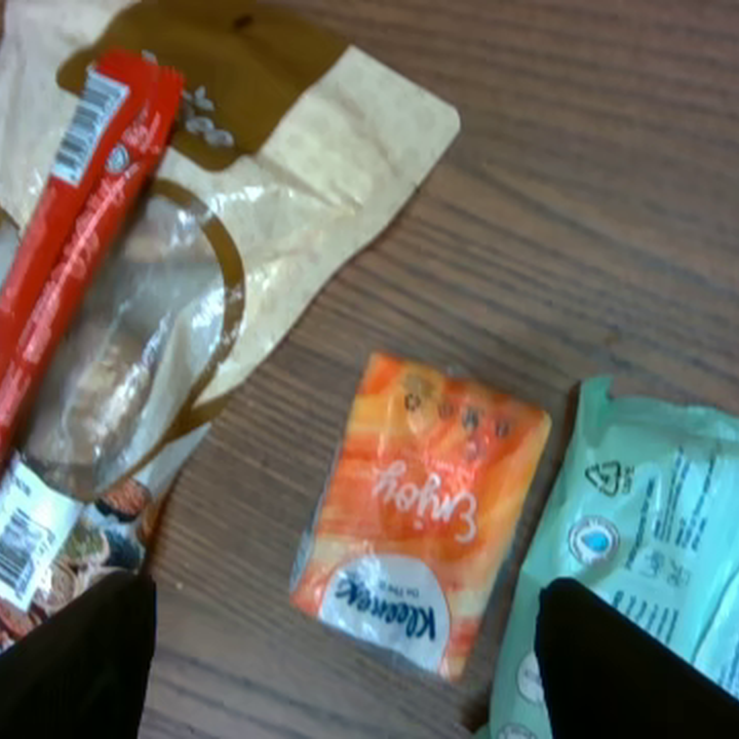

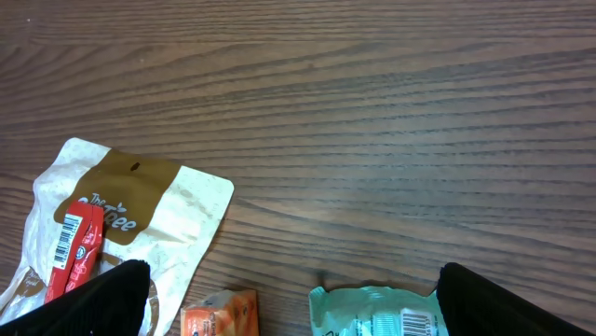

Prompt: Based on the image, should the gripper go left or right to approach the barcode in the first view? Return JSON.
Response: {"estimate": "left"}

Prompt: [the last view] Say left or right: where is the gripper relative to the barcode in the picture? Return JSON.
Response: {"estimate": "right"}

